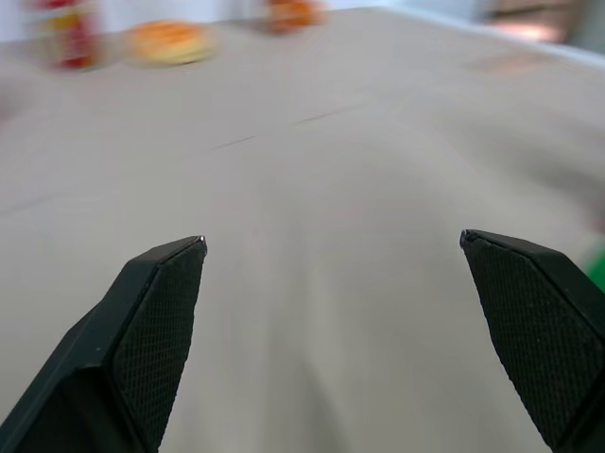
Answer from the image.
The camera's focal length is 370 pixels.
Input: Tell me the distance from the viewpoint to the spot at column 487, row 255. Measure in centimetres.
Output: Around 9.0 centimetres.
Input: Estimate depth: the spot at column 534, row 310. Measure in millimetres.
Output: I'd say 71 millimetres.
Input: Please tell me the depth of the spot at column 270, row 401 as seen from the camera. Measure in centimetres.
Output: About 15.3 centimetres.
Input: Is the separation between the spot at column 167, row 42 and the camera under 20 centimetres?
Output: No
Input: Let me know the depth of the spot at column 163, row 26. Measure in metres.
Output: I'd say 0.474 metres.
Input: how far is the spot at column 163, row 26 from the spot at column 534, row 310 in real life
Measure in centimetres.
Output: Close to 53.7 centimetres.
